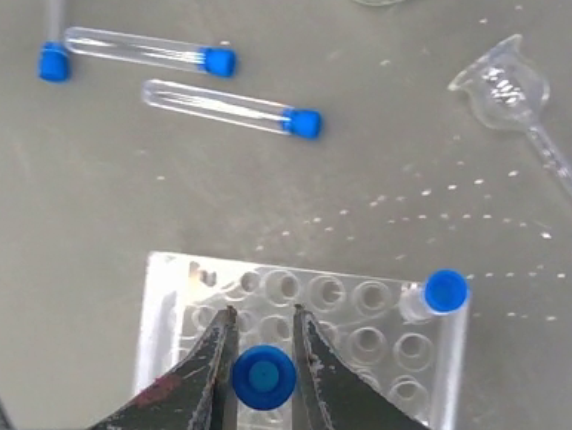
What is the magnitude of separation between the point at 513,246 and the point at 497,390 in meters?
0.064

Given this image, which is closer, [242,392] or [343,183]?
[242,392]

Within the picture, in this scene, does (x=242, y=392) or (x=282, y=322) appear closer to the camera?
(x=242, y=392)

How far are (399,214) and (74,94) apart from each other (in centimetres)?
17.3

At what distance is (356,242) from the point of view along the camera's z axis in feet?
0.881

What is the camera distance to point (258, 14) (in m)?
0.287

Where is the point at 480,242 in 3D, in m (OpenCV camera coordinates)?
(0.087, 0.012, 0.260)

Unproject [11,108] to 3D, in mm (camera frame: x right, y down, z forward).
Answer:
(-143, -55, 303)

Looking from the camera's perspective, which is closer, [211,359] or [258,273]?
[211,359]

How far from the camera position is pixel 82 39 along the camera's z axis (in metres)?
0.299

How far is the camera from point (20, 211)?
0.971 ft

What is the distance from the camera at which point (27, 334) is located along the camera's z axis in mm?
289

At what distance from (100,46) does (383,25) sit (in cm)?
14.1

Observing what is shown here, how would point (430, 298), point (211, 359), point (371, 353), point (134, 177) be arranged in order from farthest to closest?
point (134, 177) > point (371, 353) > point (430, 298) > point (211, 359)

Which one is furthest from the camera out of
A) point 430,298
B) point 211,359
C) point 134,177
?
point 134,177

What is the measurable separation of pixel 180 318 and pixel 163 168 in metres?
0.073

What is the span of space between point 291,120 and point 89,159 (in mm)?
105

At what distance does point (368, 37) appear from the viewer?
0.278m

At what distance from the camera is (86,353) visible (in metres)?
0.283

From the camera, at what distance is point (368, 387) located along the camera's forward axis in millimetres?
94

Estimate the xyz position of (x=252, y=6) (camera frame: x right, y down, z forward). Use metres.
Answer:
(-0.016, -0.101, 0.288)

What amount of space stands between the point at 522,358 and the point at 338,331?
81mm

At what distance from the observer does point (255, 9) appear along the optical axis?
0.287 m
